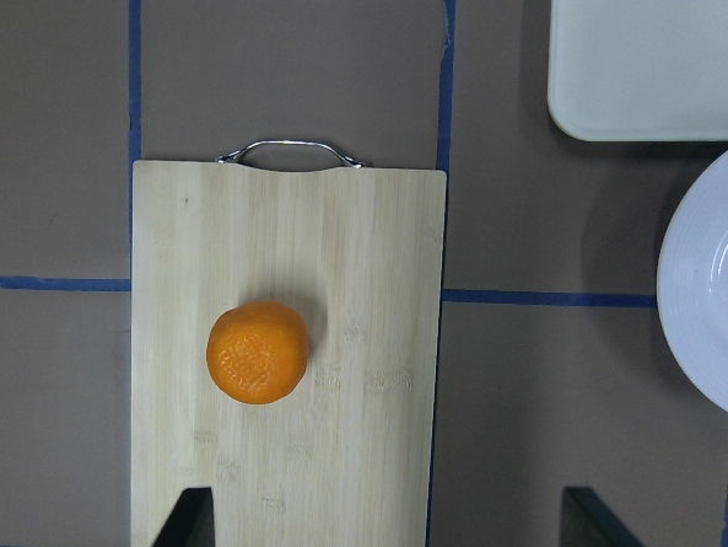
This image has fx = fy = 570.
Input: How much more must the gripper move forward for its fingers to be level with the orange at [258, 353]?
Output: 8.7 in.
Input: Could you tell me how far to the left or right the orange at [258, 353] is from the fingers?
Output: 2.7 in to the left, roughly.
